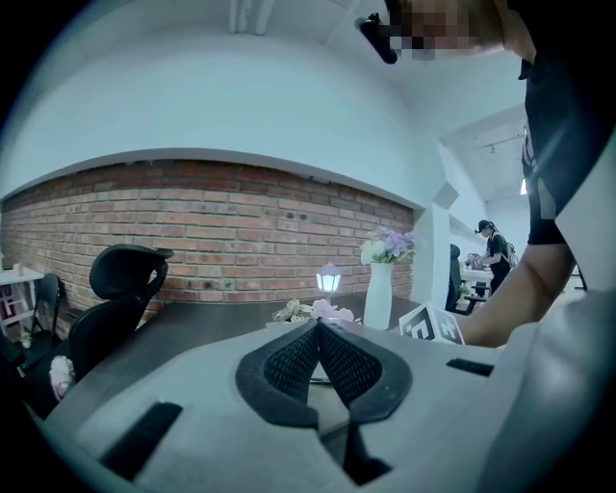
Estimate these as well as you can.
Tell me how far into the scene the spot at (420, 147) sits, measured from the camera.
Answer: The z-distance from the camera to the spot at (420, 147) is 1041mm.
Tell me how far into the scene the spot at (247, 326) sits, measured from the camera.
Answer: The z-distance from the camera to the spot at (247, 326) is 445mm.
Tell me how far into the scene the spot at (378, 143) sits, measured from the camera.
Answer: The z-distance from the camera to the spot at (378, 143) is 860mm.
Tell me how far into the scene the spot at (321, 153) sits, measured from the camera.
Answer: The z-distance from the camera to the spot at (321, 153) is 675mm.
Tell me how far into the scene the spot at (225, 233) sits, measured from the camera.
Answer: The z-distance from the camera to the spot at (225, 233) is 614mm.
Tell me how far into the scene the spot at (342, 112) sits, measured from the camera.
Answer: The z-distance from the camera to the spot at (342, 112) is 739mm.
